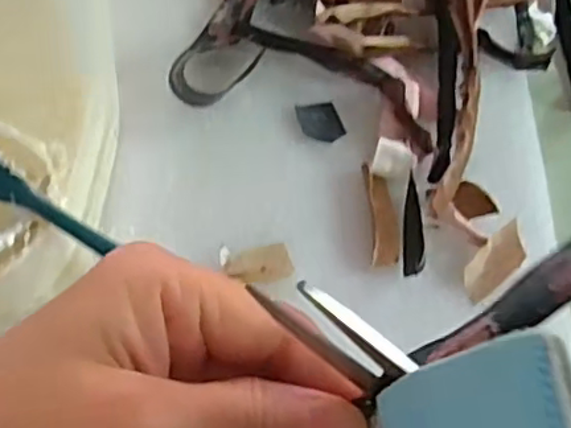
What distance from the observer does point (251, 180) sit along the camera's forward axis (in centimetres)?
32.8

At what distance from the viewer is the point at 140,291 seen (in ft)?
0.559

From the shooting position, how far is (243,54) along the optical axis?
0.346m

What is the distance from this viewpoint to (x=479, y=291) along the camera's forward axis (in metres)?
0.307

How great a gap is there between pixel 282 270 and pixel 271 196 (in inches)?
1.37

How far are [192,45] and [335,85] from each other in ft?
0.227

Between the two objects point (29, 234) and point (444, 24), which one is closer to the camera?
point (29, 234)

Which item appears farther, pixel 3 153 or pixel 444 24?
pixel 444 24

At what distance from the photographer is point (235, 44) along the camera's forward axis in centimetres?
34.7

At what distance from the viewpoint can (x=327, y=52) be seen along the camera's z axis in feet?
1.134

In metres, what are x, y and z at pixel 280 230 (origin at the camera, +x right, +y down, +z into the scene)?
(-0.002, 0.007, 0.318)

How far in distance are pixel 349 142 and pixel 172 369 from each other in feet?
0.589

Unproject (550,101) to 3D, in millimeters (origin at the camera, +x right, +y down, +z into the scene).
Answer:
(130, -55, 365)

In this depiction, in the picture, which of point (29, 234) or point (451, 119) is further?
point (451, 119)

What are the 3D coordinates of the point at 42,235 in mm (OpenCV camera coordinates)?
(-87, 8, 268)

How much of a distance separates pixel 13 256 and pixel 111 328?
0.371ft

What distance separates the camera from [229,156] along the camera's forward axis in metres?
0.331

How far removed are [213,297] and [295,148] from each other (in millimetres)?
167

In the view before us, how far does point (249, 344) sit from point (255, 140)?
17.0cm

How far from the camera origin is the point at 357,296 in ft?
1.001

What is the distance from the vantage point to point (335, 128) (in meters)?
0.335
